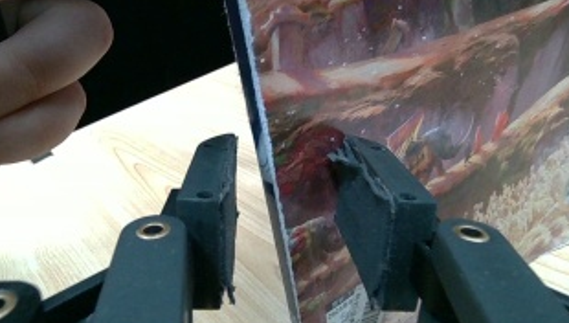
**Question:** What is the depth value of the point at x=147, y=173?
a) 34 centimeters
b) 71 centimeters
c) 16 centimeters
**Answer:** a)

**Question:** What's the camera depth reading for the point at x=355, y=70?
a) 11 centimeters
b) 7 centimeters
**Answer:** a)

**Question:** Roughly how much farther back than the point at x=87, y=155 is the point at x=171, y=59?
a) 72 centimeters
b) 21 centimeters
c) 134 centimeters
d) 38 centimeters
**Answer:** a)

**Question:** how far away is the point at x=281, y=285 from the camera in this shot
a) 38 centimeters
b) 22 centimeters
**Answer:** b)

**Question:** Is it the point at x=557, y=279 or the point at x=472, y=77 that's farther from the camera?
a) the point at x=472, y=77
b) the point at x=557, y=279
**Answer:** b)

